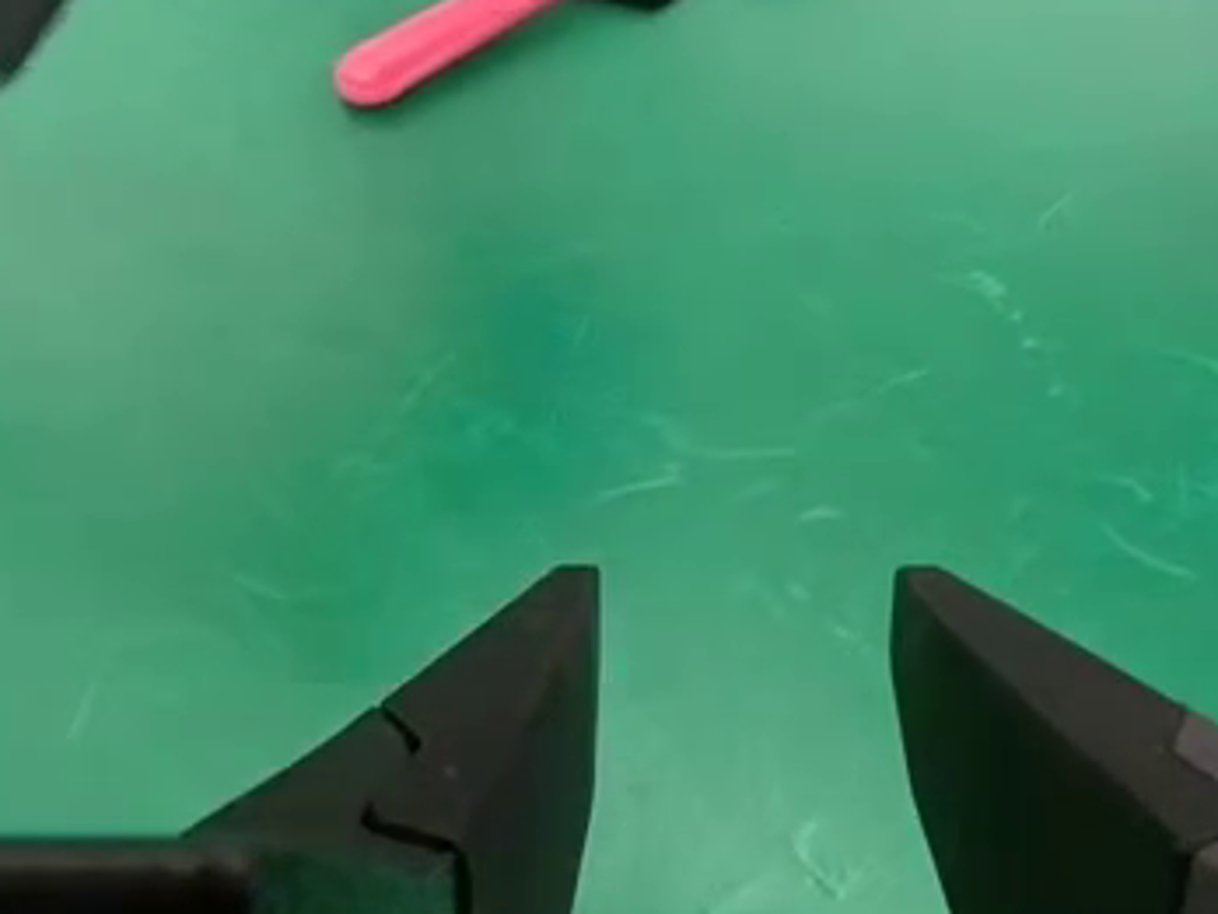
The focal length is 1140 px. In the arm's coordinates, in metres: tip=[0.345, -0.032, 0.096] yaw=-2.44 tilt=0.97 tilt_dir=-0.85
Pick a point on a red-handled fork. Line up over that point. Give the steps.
Red-handled fork: pixel (442, 36)
Where the gripper would land: (703, 877)
Gap right in the image ~ -0.062 m
Gap up in the image ~ 0.202 m
Image right, in the arm's axes = (cos(yaw), sin(yaw)) = (cos(-2.44), sin(-2.44)) = (-0.764, -0.645)
Image up, in the arm's axes = (-sin(yaw), cos(yaw)) = (0.645, -0.764)
Move = gap right * image right + gap up * image up = -0.062 * (-0.764, -0.645) + 0.202 * (0.645, -0.764) = (0.178, -0.114) m
New position = tip + move = (0.345, -0.032) + (0.178, -0.114) = (0.523, -0.146) m
Distance to move = sqrt(0.178**2 + (-0.114)**2) = 0.211 m
Lined up to begin with (within 0.02 m)? 0.211 >= 0.02, so no
